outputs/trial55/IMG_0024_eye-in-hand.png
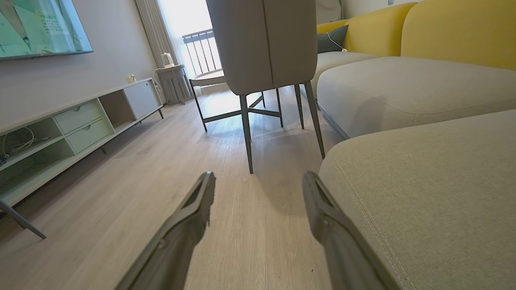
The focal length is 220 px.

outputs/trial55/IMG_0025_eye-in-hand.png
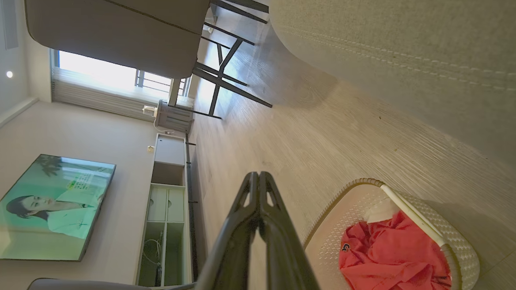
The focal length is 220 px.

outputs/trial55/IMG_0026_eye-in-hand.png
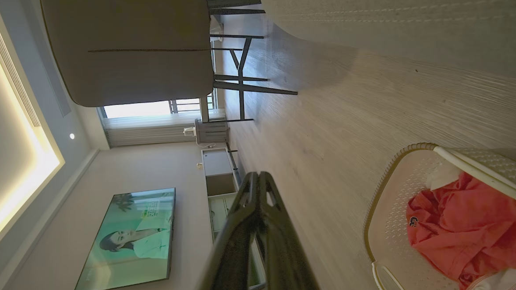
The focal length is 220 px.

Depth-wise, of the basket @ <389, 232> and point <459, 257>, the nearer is point <459, 257>.
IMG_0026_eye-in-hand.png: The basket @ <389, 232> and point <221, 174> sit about 2.21 meters from each other.
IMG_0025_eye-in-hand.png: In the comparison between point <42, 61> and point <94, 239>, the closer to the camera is point <94, 239>.
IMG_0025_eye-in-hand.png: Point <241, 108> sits 1.51 meters from the camera.
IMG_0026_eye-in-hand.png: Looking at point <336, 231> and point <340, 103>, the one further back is point <336, 231>.
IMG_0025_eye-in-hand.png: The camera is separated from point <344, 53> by 0.26 meters.
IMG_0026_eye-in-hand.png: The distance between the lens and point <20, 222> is 2.17 meters.
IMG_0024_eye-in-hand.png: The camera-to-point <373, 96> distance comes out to 0.83 meters.
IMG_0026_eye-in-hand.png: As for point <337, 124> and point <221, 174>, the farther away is point <221, 174>.
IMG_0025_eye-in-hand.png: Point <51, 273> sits 1.51 meters from the camera.
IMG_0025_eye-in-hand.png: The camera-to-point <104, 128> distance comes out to 3.18 meters.
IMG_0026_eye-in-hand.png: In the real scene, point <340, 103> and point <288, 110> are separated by 0.47 meters, point to point.
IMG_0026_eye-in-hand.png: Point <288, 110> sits 1.21 meters from the camera.
